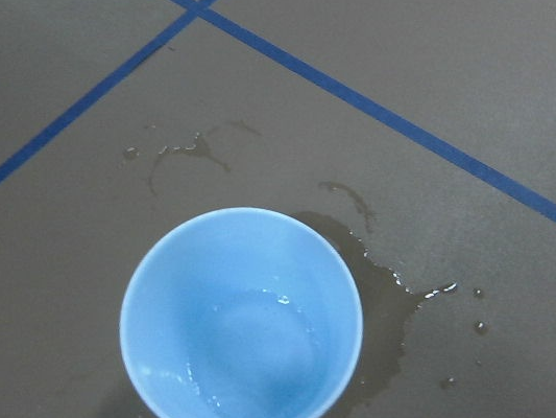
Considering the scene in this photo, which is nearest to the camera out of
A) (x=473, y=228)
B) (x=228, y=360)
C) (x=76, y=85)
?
(x=228, y=360)

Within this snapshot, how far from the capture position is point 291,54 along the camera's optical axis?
1.039ft

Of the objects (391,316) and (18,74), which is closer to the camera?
(391,316)

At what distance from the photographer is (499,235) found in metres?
0.255

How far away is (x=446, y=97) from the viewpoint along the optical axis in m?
0.297

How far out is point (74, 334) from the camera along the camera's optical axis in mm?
235

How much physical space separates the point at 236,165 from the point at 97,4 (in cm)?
17.3

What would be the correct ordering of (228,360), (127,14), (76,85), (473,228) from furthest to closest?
1. (127,14)
2. (76,85)
3. (473,228)
4. (228,360)

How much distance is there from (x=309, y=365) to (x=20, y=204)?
7.30 inches

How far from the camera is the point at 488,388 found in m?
0.221

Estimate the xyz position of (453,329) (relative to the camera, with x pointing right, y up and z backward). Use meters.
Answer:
(0.084, -0.058, -0.233)

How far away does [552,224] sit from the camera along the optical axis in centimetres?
25.7

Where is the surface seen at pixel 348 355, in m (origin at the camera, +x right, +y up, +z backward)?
(0.022, -0.046, -0.151)

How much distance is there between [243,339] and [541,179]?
0.607 ft

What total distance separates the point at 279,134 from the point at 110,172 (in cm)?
10.2

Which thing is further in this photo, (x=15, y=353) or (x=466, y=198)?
(x=466, y=198)

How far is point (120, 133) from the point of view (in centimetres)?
29.2

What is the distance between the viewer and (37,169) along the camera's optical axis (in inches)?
11.08

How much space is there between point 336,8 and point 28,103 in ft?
0.700

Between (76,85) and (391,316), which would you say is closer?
(391,316)

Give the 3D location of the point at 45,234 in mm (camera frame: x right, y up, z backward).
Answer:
(-128, -14, -262)

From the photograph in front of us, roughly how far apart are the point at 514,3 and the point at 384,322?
24.2 cm

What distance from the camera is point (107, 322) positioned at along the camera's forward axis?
0.238 m
